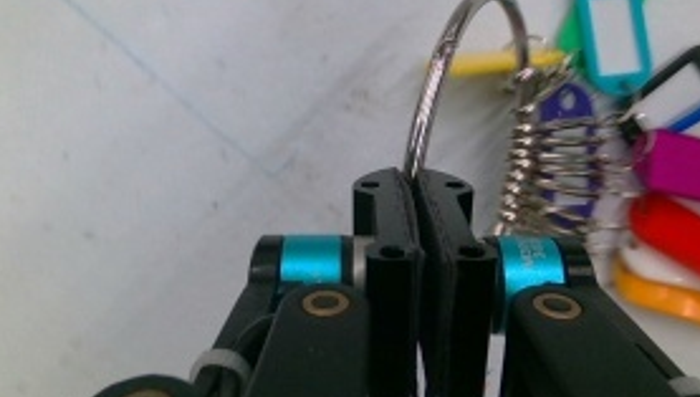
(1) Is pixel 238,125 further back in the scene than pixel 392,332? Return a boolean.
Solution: true
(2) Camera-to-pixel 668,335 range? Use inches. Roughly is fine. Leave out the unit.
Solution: 7
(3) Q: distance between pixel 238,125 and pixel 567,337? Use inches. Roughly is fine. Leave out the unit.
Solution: 6
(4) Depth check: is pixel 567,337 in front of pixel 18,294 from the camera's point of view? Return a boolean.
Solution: true
